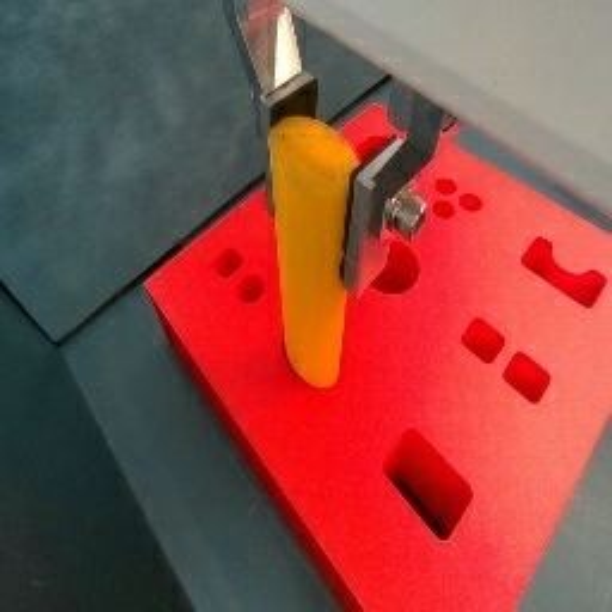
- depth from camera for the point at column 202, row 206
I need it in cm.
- 34 centimeters.
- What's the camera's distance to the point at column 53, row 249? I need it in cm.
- 28 centimeters.
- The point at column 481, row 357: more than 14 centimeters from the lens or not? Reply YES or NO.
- YES.
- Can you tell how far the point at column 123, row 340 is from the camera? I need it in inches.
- 11 inches.
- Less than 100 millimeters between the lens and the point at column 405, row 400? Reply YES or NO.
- NO.
